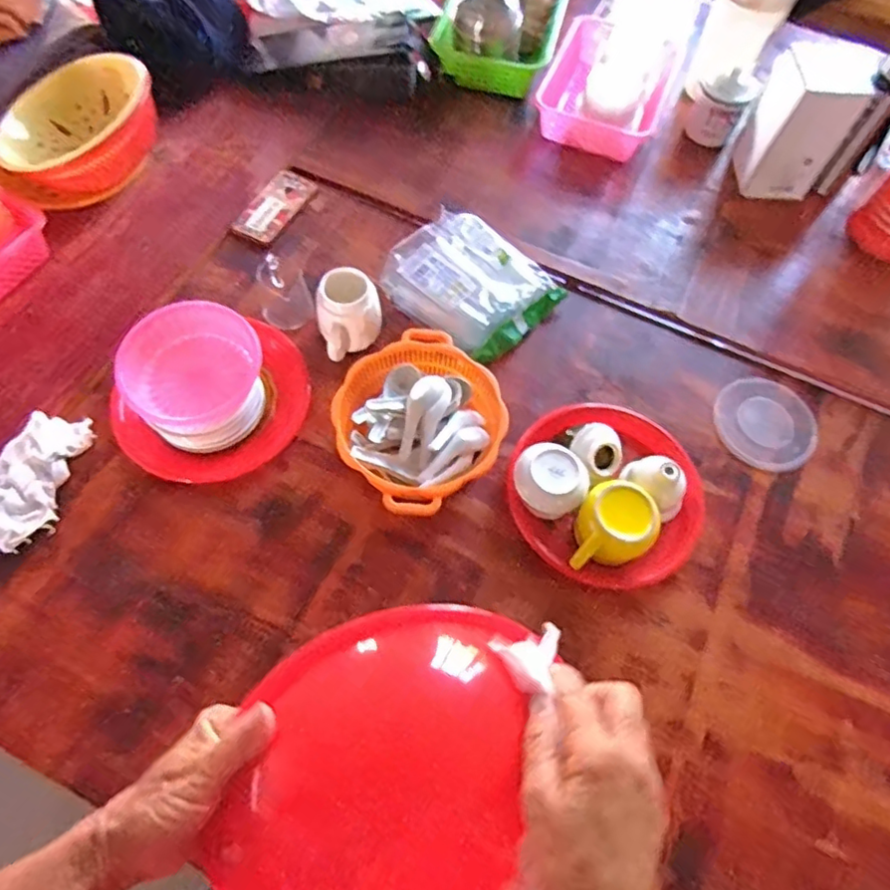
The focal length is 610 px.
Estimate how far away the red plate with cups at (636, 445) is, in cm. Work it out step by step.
Opposite edges: (506, 499), (705, 499)
True size ≈ 25.6 cm
Size in the image = 705 − 506 = 199 px
Depth = focal length × true size ÷ size in the image = 610 × 25.6 ÷ 199 = 78.5 cm
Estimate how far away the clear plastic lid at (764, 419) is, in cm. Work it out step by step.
Opposite edges: (713, 425), (817, 425)
True size ≈ 14.8 cm
Size in the image = 817 − 713 = 104 px
Depth = focal length × true size ÷ size in the image = 610 × 14.8 ÷ 104 = 86.8 cm
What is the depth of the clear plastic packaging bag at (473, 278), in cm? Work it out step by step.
Opposite edges: (406, 237), (527, 334)
True size ≈ 23.8 cm
Size in the image = √((527 − 406)² + (334 − 237)²) = 155 px
Depth = focal length × true size ÷ size in the image = 610 × 23.8 ÷ 155 = 93.7 cm
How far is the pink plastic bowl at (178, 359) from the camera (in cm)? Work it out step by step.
Opposite edges: (113, 364), (262, 364)
True size ≈ 18.9 cm
Size in the image = 262 − 113 = 149 px
Depth = focal length × true size ÷ size in the image = 610 × 18.9 ÷ 149 = 77.4 cm
